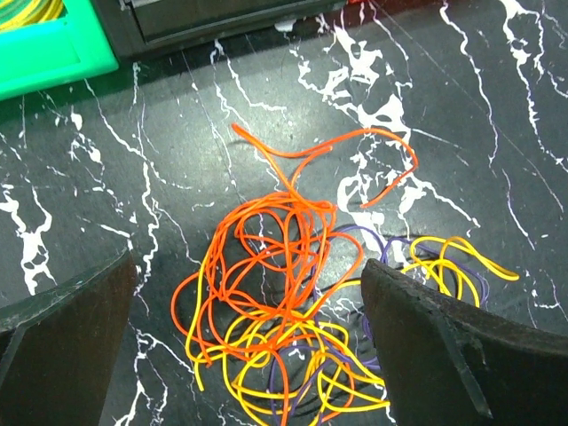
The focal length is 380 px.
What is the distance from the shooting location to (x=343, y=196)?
23.2 centimetres

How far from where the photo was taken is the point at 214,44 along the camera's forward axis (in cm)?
21.8

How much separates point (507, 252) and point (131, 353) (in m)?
0.236

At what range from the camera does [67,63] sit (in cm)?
17.5

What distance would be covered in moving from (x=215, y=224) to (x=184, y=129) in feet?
0.190

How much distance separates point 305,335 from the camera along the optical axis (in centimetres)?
21.7

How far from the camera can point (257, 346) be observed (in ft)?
0.677

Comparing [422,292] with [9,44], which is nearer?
[422,292]

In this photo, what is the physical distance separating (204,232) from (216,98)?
0.078 metres

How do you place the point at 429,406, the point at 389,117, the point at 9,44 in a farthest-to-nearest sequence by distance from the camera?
1. the point at 389,117
2. the point at 9,44
3. the point at 429,406

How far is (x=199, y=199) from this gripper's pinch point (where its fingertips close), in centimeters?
8.3

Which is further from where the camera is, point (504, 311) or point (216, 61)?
point (504, 311)

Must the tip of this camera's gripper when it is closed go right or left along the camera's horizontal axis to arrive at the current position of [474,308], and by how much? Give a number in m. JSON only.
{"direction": "right", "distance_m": 0.061}

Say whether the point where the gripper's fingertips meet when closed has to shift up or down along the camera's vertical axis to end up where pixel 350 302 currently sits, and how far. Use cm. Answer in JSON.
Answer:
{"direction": "down", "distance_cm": 3.5}

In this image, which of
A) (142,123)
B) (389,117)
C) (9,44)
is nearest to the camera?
(9,44)

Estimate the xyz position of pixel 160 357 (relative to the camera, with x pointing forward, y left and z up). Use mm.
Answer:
(219, 73, -85)

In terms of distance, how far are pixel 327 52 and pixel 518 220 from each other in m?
0.156

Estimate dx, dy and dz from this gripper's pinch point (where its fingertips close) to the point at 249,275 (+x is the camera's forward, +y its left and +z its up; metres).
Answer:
(0.077, 0.005, -0.018)

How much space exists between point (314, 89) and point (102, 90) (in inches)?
4.80

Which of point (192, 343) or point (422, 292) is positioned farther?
point (192, 343)

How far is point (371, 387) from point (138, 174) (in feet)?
0.619

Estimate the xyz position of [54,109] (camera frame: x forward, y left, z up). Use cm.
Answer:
(20.6, 13.0, 5.9)

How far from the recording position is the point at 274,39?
22.3 cm

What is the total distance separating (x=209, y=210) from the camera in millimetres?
221

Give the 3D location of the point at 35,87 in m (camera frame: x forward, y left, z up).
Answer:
(0.178, 0.122, 0.062)

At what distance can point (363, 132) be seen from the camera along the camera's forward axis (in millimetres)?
232

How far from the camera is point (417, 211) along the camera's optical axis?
0.239 m
